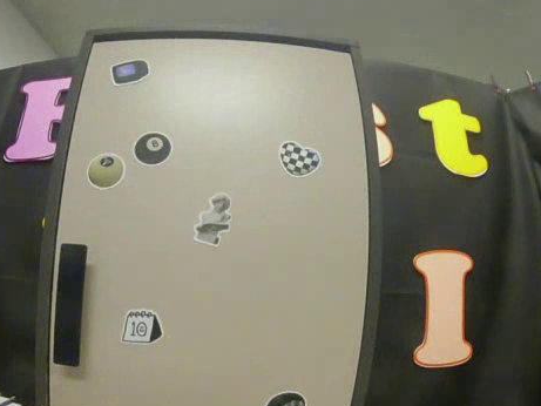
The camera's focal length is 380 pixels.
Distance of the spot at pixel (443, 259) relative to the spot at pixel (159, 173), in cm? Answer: About 74.6 cm.
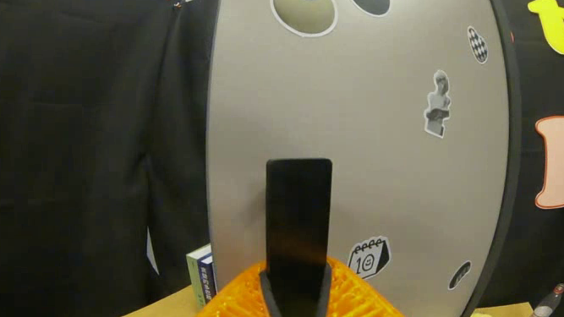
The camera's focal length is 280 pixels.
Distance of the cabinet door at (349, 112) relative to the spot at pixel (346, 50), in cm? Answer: About 4.7 cm.
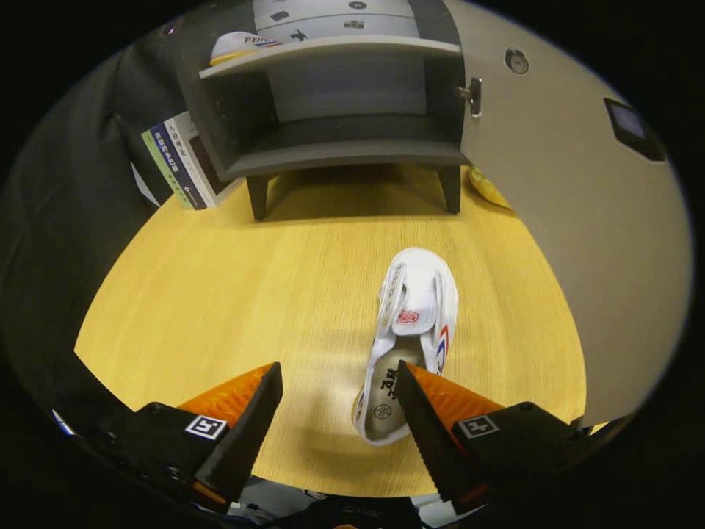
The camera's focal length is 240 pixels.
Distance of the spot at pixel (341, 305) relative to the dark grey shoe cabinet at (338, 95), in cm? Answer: About 49.1 cm.
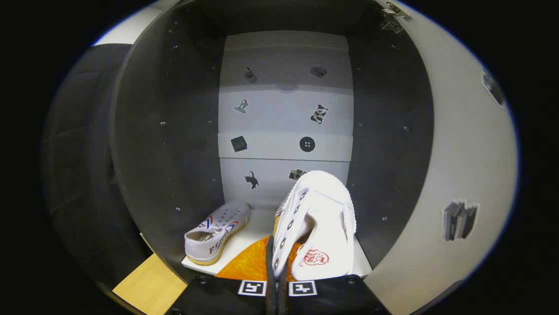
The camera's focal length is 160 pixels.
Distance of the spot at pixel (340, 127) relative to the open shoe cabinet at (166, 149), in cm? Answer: About 37.3 cm.
